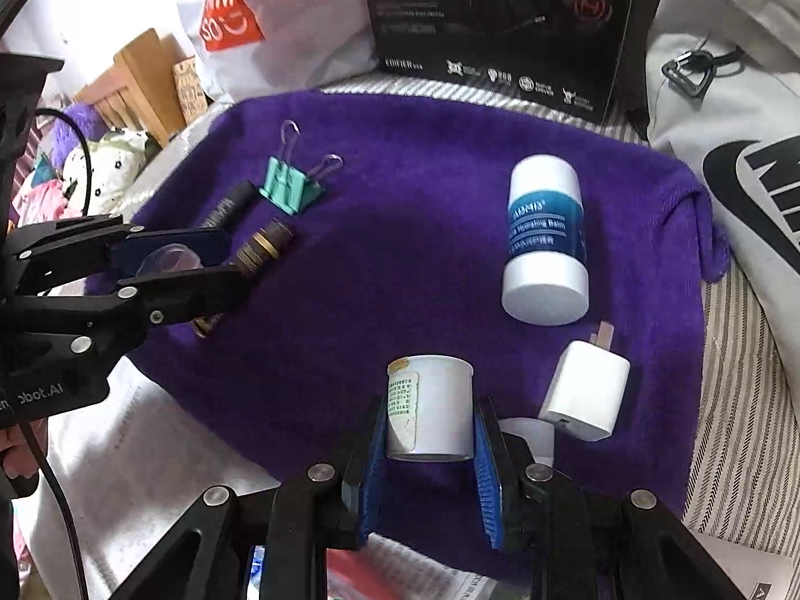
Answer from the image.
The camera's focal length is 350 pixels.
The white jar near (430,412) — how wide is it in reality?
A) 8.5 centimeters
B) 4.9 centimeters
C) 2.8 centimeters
C
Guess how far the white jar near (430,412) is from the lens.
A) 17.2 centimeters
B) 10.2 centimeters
B
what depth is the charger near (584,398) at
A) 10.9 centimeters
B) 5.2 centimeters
A
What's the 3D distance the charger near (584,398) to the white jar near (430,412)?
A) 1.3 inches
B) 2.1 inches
B
